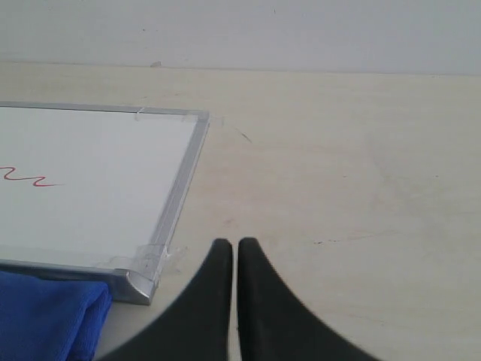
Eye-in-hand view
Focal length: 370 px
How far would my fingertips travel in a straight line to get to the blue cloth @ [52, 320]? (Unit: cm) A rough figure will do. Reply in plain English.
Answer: Measured from the fingertips, the blue cloth is 20 centimeters away.
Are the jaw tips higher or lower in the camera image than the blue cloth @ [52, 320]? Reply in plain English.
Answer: In the camera image, the jaw tips appear higher than the blue cloth @ [52, 320].
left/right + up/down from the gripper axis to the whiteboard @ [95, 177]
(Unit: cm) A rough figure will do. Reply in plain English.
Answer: The in-plane displacement from the gripper axis to the whiteboard @ [95, 177] amounts to 16 centimeters left and 9 centimeters down.
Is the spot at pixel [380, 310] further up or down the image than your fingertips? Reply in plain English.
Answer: In the image, the spot at pixel [380, 310] appears further down.
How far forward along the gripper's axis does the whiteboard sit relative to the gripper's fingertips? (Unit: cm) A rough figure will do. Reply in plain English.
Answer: Projected onto the approach axis, the distance from the fingertips to the whiteboard comes to 30 centimeters.
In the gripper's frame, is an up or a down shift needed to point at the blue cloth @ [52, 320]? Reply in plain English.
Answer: For pointing at the blue cloth @ [52, 320], the required vertical shift in gripper coordinates is down.
